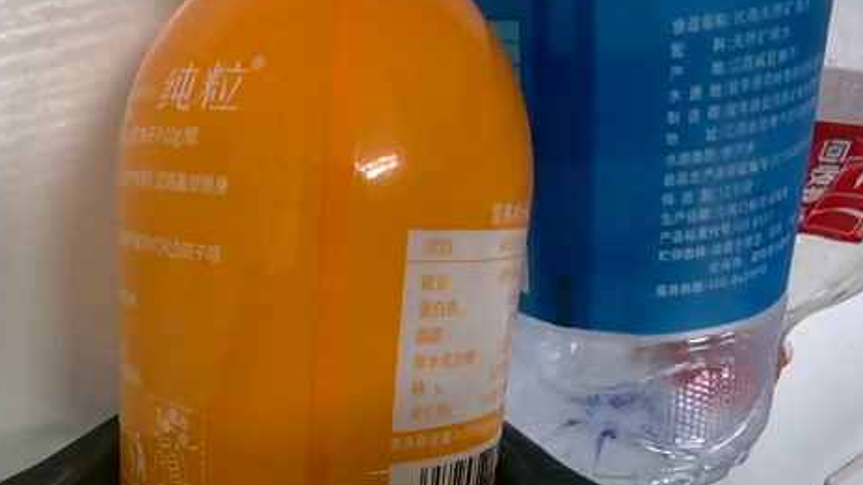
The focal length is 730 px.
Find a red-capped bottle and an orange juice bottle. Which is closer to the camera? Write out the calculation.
Red-capped bottle: pixel (854, 183), depth ~ 15.2 cm
Orange juice bottle: pixel (324, 261), depth ~ 8.8 cm
Depths: 8.8 < 15.2
Closer to the camera: orange juice bottle
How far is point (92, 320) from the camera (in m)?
0.131
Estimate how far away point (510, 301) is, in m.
0.104
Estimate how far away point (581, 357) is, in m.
0.145
